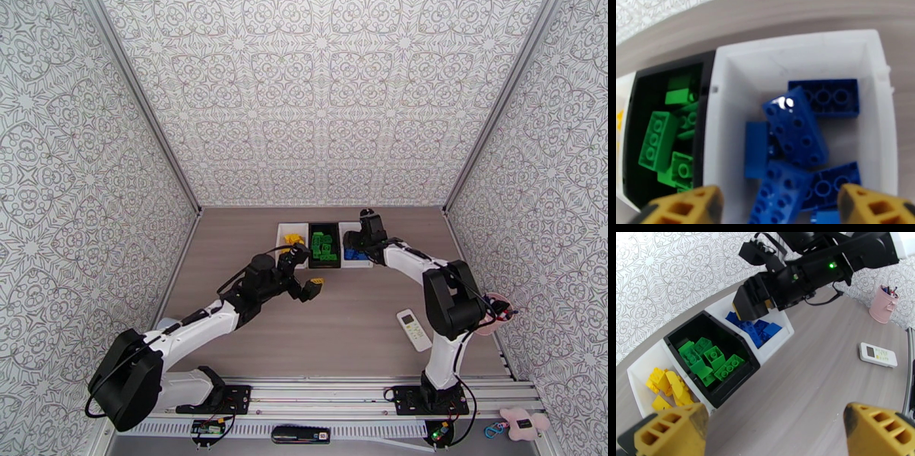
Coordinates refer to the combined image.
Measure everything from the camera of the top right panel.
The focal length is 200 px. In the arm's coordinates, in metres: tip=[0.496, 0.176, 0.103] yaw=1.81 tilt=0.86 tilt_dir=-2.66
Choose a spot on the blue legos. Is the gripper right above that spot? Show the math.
Blue legos: at (797, 128)
Where the gripper would land: (803, 188)
Error right in the picture ~ -0.003 m
Error up in the picture ~ 0.045 m
Picture right, in the arm's axes = (cos(yaw), sin(yaw)) = (cos(1.81), sin(1.81)) = (-0.237, 0.972)
Picture up, in the arm's axes = (-sin(yaw), cos(yaw)) = (-0.972, -0.237)
Move = error right * picture right + error up * picture up = -0.003 * (-0.237, 0.972) + 0.045 * (-0.972, -0.237) = (-0.043, -0.014) m
Goal = tip + move = (0.496, 0.176) + (-0.043, -0.014) = (0.453, 0.162) m
Distance to move = sqrt((-0.043)**2 + (-0.014)**2) = 0.045 m
Lined up (within 0.02 m)? 0.045 >= 0.02, so no
